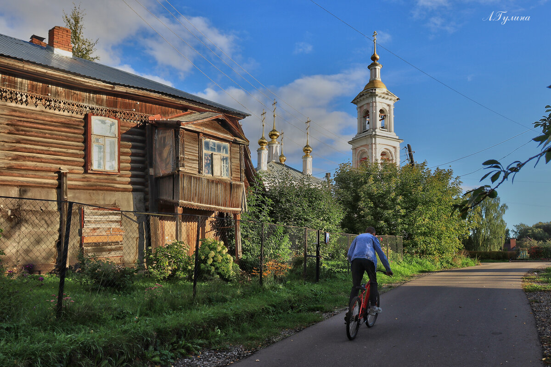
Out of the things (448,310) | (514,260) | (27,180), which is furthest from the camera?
(514,260)

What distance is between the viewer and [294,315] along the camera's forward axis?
8.43 metres

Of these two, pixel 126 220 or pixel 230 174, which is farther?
pixel 230 174

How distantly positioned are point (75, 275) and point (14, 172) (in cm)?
539

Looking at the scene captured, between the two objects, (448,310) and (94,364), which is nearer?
(94,364)

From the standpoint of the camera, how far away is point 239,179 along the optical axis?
16.9 m

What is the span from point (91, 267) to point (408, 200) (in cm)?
2208

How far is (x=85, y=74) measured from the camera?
13.7 metres

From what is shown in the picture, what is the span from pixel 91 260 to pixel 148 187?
5596mm

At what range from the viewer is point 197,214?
15719 millimetres

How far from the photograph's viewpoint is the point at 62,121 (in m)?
13.2

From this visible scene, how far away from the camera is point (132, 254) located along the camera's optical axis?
548 inches

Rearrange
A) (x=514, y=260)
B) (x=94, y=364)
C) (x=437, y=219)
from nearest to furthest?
(x=94, y=364) < (x=437, y=219) < (x=514, y=260)

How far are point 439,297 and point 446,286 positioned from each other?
3269 millimetres

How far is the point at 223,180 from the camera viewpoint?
16.0 meters

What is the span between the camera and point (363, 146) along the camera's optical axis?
150 feet

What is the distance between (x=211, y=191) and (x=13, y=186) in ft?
21.1

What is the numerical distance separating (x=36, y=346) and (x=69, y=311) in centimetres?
141

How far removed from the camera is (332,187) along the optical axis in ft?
98.6

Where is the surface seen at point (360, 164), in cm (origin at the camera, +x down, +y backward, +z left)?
(-152, -3175, -677)

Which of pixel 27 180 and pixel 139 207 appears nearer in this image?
pixel 27 180

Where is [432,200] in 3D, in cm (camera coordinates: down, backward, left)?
(113, -2609, -1033)

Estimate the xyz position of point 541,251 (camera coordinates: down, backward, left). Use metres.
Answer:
(7.25, -42.25, -28.30)
